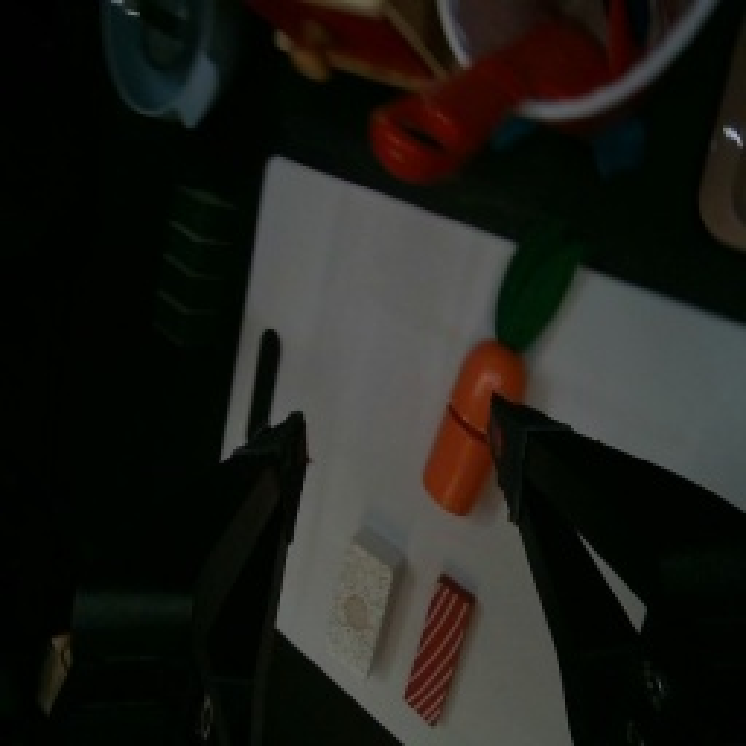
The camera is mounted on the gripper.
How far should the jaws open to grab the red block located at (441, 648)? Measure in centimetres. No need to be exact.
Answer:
~3 cm.
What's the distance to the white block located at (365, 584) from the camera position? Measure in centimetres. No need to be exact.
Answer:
~31 cm.
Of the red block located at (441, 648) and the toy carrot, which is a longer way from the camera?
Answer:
The red block.
